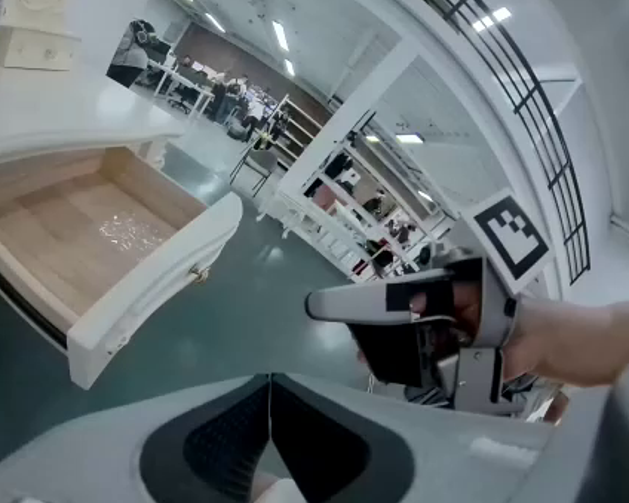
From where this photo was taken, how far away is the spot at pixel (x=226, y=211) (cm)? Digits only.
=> 36.4
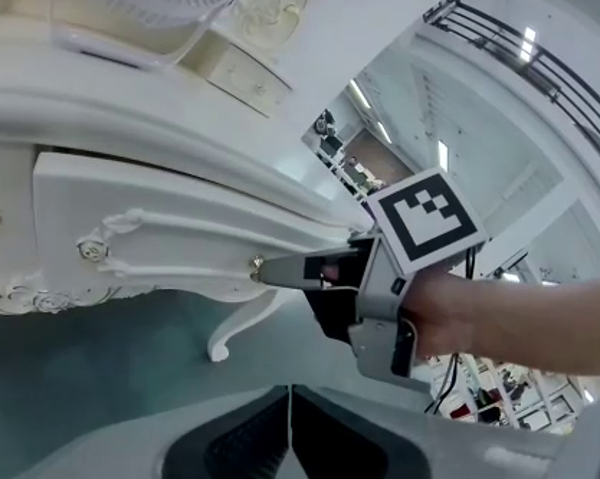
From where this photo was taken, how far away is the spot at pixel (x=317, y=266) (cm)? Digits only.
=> 17.4
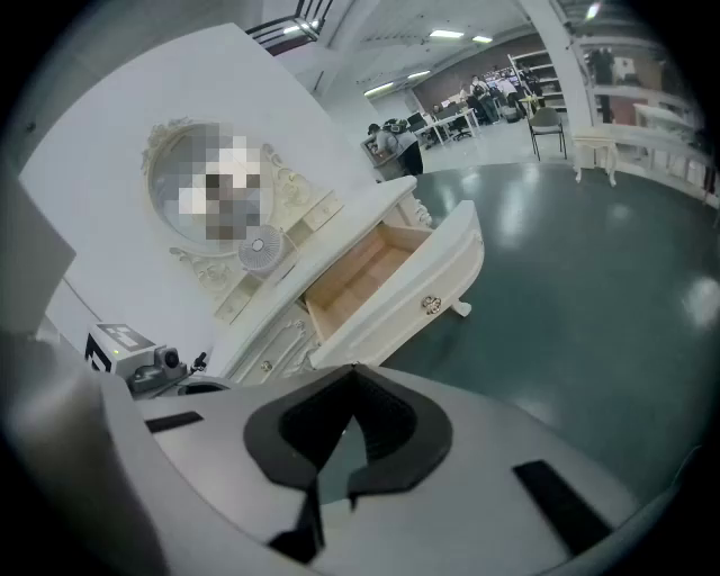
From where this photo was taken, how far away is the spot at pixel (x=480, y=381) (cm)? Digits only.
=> 61.4
